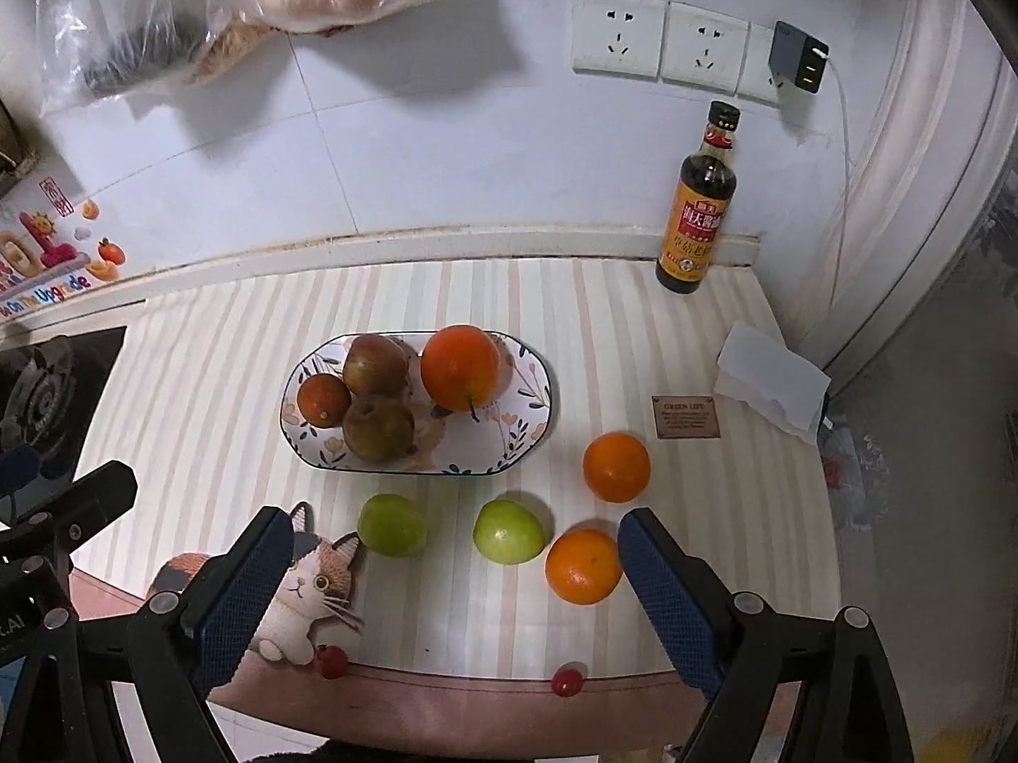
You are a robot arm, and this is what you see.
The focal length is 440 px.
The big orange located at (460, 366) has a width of 8.0 centimeters.
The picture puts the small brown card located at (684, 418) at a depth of 40.2 centimeters.
